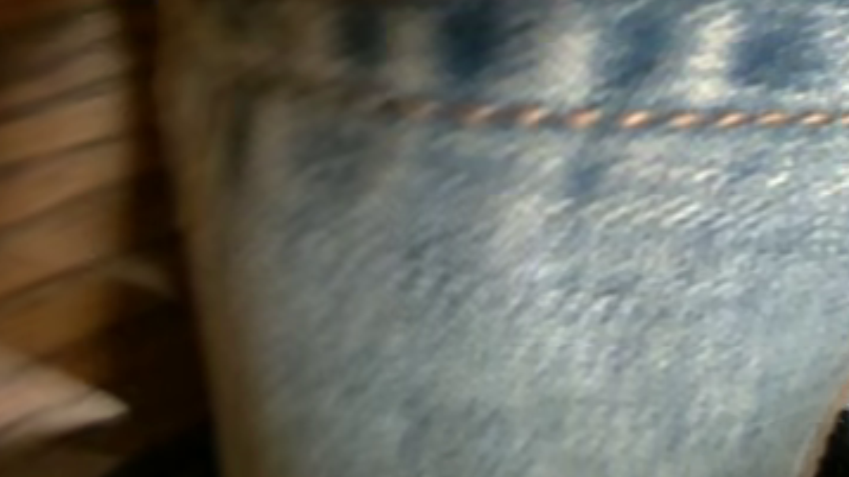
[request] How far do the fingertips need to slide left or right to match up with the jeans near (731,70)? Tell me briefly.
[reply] It's 1.0 in to the right.
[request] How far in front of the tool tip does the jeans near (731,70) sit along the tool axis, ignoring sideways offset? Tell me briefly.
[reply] About 1.1 in.
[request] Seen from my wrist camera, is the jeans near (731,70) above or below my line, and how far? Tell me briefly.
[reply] It's 1.5 in up.
